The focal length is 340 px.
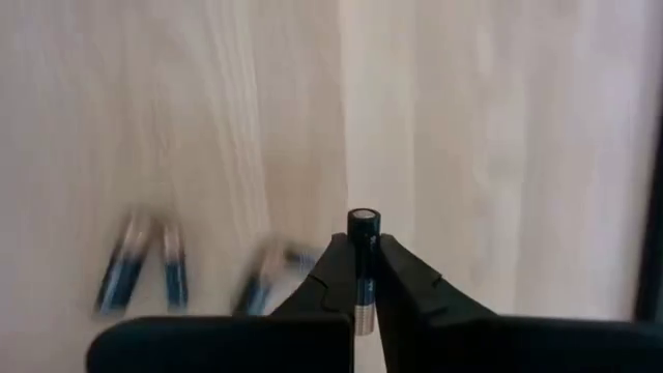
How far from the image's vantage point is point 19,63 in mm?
132

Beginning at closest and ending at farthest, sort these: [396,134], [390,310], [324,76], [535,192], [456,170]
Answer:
[390,310] → [324,76] → [396,134] → [456,170] → [535,192]

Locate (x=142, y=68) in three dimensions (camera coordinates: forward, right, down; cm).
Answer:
(14.7, -8.5, -5.3)

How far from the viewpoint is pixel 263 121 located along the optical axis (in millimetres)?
170

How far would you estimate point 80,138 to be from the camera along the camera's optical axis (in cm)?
14.4

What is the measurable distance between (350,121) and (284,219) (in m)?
0.07

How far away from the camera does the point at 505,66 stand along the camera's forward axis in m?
0.22

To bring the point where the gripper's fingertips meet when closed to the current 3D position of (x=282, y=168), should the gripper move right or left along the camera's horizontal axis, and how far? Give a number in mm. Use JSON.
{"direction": "left", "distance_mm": 38}

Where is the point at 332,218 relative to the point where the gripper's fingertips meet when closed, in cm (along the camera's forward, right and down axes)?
(8.3, -1.2, -0.2)

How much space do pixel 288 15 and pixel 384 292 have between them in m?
0.14

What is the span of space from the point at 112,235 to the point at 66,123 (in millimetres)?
52

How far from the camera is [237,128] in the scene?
0.17 meters

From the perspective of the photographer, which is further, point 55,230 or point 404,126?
point 404,126

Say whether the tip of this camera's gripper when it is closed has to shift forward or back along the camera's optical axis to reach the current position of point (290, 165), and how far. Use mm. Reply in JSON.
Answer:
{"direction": "forward", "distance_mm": 69}

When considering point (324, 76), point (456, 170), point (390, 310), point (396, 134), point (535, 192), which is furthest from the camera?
point (535, 192)

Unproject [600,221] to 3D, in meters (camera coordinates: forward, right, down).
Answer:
(0.281, 0.225, 0.027)

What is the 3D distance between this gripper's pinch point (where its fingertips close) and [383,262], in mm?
26

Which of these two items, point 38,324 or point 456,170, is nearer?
point 38,324

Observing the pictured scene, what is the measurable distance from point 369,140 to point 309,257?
75 millimetres

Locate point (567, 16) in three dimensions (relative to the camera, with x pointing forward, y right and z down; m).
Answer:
(0.230, 0.161, -0.120)

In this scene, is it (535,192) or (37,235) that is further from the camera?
(535,192)

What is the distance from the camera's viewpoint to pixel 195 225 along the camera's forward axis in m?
0.17

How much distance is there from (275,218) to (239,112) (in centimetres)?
5.7

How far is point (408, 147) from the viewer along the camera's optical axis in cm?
20.2

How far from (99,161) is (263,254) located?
88 mm

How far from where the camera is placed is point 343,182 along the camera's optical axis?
191 mm

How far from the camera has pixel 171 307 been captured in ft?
0.55
